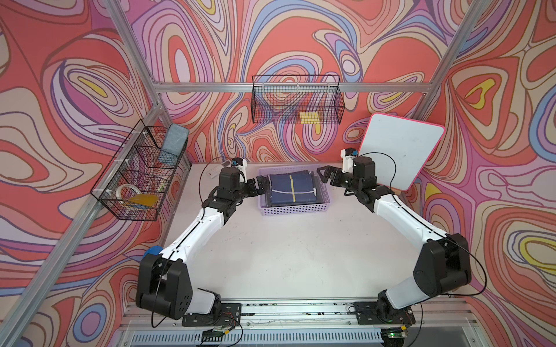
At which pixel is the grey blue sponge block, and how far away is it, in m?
(176, 137), 0.822 m
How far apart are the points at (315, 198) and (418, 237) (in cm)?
54.2
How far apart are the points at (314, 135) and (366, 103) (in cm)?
29.0
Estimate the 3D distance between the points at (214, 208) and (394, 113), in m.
0.951
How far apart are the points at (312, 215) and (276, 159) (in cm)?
42.5
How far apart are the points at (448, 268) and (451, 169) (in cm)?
52.9
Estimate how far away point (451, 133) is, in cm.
82.4
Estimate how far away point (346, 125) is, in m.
1.090
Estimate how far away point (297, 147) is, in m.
1.196
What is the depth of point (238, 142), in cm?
115.9
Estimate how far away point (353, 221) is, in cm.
99.9
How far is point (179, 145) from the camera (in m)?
0.833
